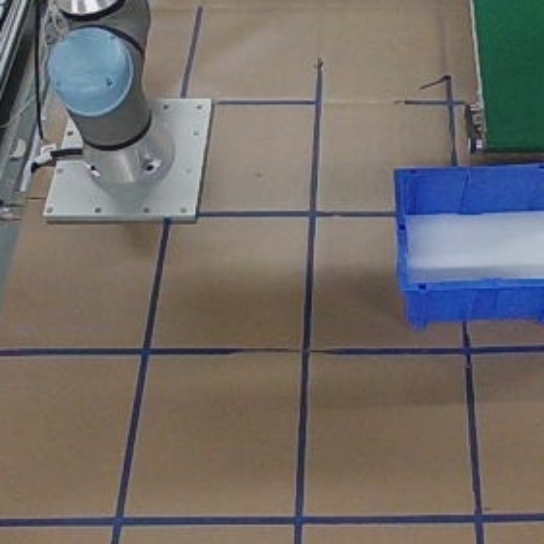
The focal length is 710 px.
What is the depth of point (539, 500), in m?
0.96
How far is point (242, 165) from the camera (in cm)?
122.8
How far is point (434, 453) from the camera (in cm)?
98.8
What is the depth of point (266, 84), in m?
1.32
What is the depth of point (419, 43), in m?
1.37
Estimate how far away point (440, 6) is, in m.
1.42
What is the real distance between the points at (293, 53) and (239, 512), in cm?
82.8
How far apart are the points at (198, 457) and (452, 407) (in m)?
0.36
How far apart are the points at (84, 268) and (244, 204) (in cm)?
27.2
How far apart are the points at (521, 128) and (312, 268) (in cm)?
41.3
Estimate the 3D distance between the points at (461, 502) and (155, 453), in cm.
42.5
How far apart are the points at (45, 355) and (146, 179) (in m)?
0.32
